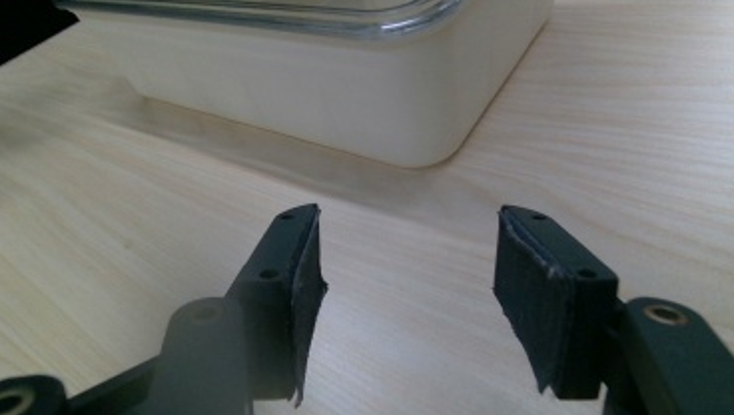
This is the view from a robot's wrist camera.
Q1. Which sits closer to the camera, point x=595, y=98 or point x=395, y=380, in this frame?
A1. point x=395, y=380

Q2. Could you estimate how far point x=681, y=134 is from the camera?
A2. approx. 19.7 cm

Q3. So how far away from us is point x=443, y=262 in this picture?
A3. approx. 18.0 cm

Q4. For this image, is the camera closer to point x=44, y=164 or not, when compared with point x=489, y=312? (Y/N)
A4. N

